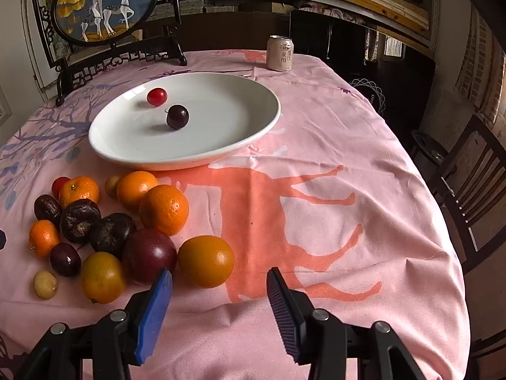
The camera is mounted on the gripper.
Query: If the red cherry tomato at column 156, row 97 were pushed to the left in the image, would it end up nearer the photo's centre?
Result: no
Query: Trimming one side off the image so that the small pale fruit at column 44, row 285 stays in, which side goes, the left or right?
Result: right
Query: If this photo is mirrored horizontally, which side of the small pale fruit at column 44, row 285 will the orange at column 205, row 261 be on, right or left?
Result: left
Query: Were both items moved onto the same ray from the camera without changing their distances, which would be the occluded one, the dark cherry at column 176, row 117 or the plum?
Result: the dark cherry
